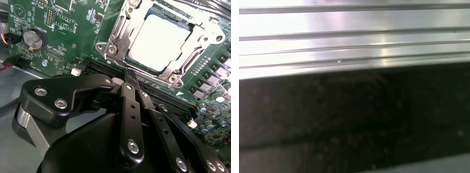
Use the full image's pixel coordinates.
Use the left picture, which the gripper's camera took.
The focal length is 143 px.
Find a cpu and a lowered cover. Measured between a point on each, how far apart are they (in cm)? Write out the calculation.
Cpu: pixel (159, 40), depth ≈ 12.6 cm
Lowered cover: pixel (117, 36), depth ≈ 13.1 cm
Gap across the image ≈ 3.7 cm
Depth gap = 13.1 − 12.6 = 0.5 cm
Total distance = √(gap across the image² + depth gap²) = √(3.7² + 0.5²) = 3.7 cm
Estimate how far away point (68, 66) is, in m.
0.164
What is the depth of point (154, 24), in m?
0.119
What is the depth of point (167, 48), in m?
0.129
